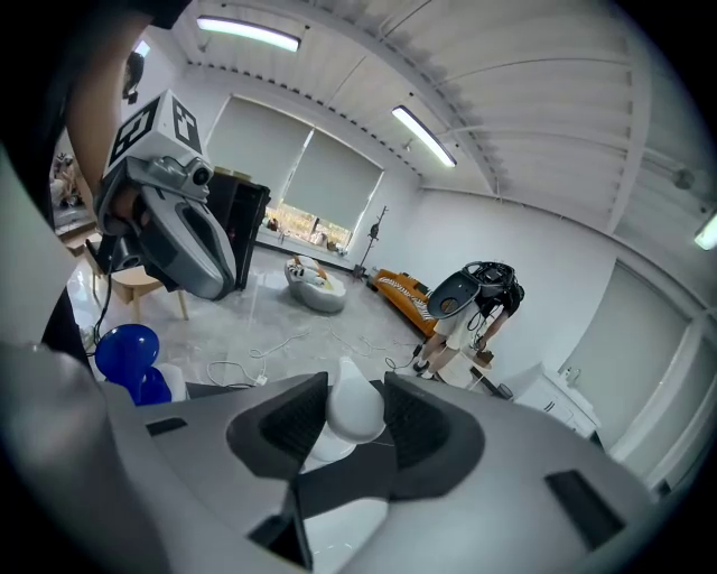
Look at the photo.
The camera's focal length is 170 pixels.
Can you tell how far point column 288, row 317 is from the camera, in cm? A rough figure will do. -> 160 cm
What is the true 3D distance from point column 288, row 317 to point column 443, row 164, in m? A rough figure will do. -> 3.55 m
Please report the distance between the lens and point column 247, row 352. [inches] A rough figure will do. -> 41 in
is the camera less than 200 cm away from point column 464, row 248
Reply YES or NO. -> NO
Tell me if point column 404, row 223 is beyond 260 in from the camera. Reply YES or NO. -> NO
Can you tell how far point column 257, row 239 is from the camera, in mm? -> 2912 mm
